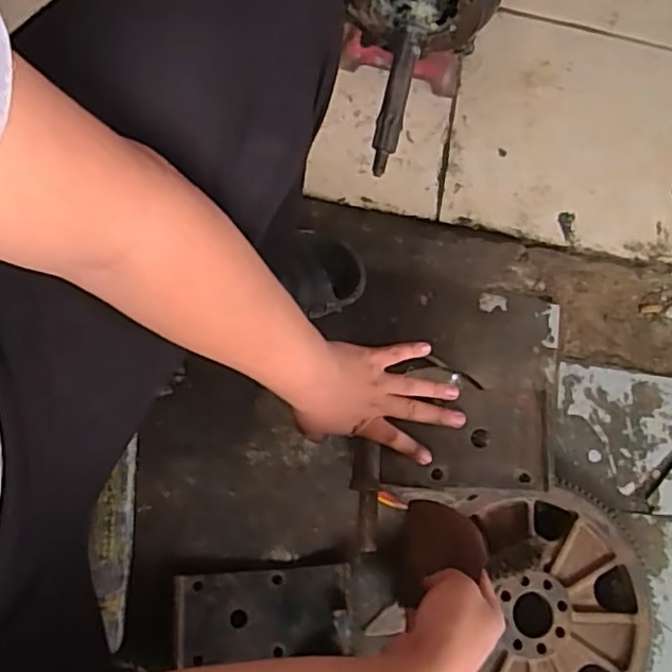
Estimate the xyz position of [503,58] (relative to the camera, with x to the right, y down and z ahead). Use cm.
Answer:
(25.4, -41.9, 96.8)

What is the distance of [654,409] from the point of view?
2.789 ft

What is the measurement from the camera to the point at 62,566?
448 millimetres

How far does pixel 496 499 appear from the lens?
779mm

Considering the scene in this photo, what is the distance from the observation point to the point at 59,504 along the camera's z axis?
0.452 m

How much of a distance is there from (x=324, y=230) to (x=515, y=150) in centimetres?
31.9

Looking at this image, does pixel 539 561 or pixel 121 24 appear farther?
pixel 539 561

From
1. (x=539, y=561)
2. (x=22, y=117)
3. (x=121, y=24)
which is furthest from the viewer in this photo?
(x=539, y=561)

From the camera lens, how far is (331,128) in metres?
0.941

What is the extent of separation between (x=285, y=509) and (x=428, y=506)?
0.795 ft

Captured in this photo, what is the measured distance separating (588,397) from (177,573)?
56.0 centimetres

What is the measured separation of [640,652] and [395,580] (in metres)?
0.293

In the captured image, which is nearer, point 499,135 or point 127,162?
point 127,162

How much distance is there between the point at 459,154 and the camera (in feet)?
3.086

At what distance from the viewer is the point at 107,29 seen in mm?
382

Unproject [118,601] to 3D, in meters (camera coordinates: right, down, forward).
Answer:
(-0.233, 0.285, 0.719)

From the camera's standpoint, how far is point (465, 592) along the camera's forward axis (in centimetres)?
49.1

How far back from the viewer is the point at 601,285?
0.903 m

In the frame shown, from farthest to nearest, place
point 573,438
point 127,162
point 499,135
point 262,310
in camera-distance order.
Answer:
point 499,135 → point 573,438 → point 262,310 → point 127,162

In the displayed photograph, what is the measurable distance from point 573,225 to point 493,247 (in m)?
0.135

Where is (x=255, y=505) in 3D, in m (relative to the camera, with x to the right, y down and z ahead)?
(-0.097, 0.207, 0.804)

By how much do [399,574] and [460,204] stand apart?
1.659 ft

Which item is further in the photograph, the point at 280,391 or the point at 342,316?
the point at 342,316
